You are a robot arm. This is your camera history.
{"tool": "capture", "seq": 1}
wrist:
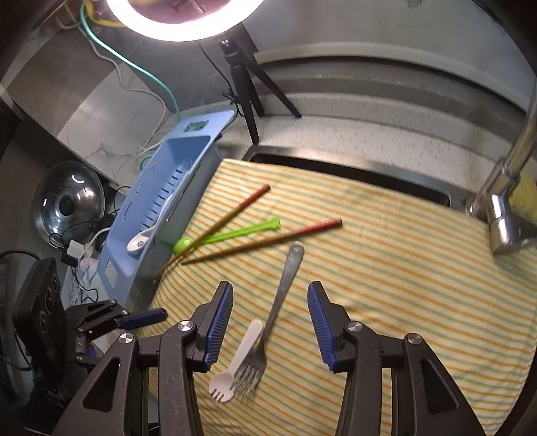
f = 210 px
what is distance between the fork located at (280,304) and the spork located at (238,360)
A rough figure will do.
The actual distance between the fork located at (280,304) and the spork located at (238,360) is close to 8 centimeters.
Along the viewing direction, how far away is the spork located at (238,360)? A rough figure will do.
The camera's distance to the spork located at (238,360) comes out to 19 centimeters.
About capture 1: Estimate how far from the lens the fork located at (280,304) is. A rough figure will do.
The fork located at (280,304) appears at a camera distance of 21 centimeters.
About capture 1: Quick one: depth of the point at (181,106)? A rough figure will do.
The camera depth at the point at (181,106) is 51 centimeters.
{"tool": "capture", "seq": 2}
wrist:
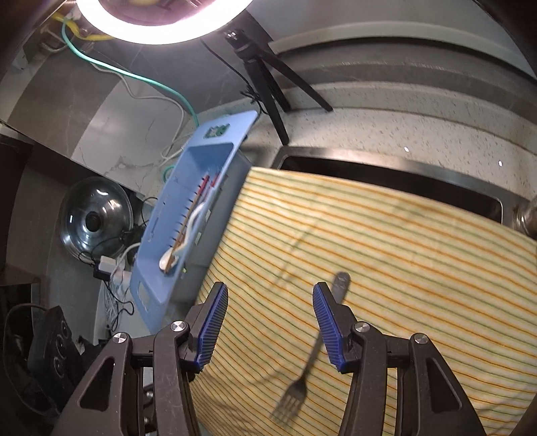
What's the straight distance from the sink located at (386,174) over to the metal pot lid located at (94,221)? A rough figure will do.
The straight-line distance between the sink located at (386,174) and the metal pot lid located at (94,221) is 76 centimeters.
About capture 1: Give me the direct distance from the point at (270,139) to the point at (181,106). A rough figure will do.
The straight-line distance between the point at (270,139) and the point at (181,106) is 37 centimeters.
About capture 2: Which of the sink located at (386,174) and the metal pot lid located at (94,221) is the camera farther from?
Measured from the camera, the farther of the sink located at (386,174) and the metal pot lid located at (94,221) is the metal pot lid.
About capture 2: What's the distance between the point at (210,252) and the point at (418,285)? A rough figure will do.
A string stretched from the point at (210,252) to the point at (418,285) would measure 27 centimeters.
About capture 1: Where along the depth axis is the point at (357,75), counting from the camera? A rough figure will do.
Judging by eye, the point at (357,75) is 24 centimeters from the camera.
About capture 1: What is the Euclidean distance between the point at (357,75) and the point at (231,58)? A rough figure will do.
The 3D distance between the point at (357,75) and the point at (231,58) comes to 20 centimeters.
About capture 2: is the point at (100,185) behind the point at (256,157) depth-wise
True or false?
True.
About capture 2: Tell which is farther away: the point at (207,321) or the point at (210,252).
Of the point at (207,321) and the point at (210,252), the camera is farther from the point at (210,252).
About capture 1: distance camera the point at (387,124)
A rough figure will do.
Measured from the camera, the point at (387,124) is 28 centimeters away.
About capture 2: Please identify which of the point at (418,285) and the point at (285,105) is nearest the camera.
Of the two, the point at (418,285) and the point at (285,105), the one nearest the camera is the point at (418,285).
